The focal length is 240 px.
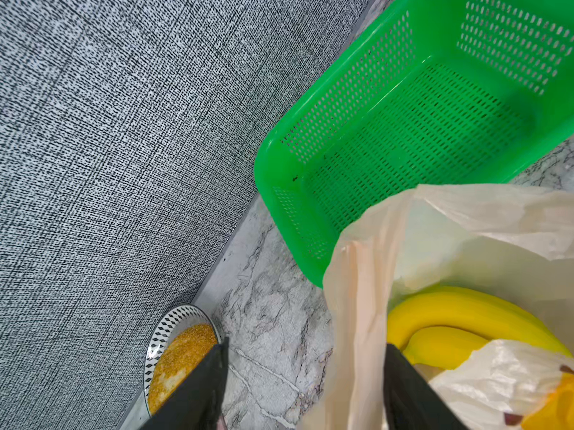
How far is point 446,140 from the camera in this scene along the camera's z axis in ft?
1.076

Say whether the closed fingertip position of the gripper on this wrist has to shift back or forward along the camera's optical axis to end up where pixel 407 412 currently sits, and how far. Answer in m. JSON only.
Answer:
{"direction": "back", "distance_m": 0.027}

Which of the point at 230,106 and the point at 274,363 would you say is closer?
the point at 274,363

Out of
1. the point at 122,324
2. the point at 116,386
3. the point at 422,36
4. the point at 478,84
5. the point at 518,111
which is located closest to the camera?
the point at 518,111

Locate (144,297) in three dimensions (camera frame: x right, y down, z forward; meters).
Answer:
(-0.275, 0.151, 0.476)

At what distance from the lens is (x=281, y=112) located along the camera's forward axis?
0.476 m

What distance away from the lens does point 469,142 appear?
313mm

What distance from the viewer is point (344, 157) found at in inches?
15.71

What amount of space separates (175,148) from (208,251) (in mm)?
213

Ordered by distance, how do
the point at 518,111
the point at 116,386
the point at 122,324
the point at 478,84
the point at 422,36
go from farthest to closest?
the point at 116,386
the point at 122,324
the point at 422,36
the point at 478,84
the point at 518,111

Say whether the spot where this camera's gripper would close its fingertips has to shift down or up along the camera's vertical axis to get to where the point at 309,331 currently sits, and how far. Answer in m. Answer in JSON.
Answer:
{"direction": "down", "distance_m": 0.114}

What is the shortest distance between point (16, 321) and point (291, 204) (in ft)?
1.401

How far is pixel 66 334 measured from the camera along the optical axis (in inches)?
16.41

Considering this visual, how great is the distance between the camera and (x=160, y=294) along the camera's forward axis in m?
0.491

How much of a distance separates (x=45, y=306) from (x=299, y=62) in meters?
0.562

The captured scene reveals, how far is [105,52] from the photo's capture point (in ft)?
0.947

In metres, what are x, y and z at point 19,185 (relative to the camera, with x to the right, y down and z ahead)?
(-0.314, -0.032, 0.300)

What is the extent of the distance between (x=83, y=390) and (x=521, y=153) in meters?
0.776

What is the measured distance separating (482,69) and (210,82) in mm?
390

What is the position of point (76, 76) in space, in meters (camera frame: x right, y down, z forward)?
(-0.234, -0.145, 0.283)

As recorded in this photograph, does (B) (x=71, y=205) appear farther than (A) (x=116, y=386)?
No

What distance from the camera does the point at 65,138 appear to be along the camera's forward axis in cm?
30.2

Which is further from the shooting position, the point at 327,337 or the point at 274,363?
the point at 274,363

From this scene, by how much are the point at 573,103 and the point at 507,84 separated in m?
0.080

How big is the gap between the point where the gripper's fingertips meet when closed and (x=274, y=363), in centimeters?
32.7

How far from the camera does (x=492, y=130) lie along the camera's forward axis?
30.4 centimetres

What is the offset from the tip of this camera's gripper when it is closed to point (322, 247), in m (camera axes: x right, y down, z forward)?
(0.046, -0.009, 0.241)
